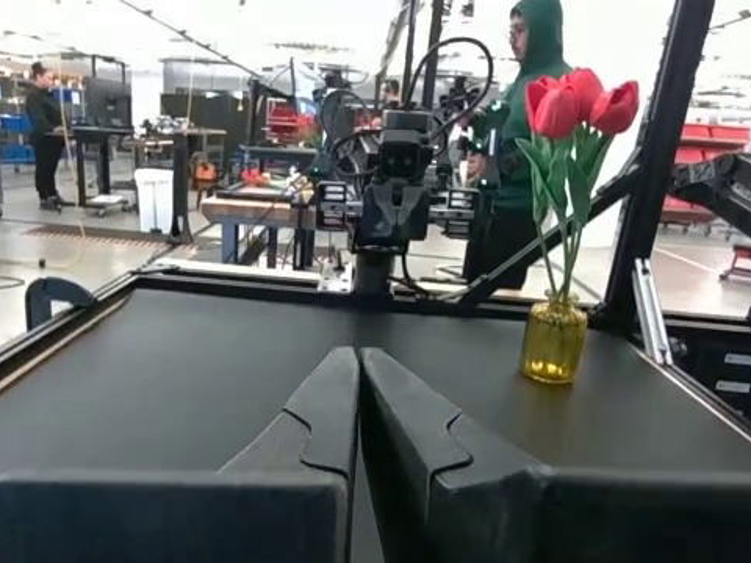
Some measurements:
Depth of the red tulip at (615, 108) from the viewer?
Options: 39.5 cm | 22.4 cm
39.5 cm
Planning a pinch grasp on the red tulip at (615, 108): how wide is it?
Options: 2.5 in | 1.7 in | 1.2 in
1.2 in
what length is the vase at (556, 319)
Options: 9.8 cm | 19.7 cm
9.8 cm
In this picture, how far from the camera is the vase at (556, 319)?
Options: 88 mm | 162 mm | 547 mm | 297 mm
547 mm
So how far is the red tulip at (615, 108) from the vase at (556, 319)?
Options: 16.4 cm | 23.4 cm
23.4 cm
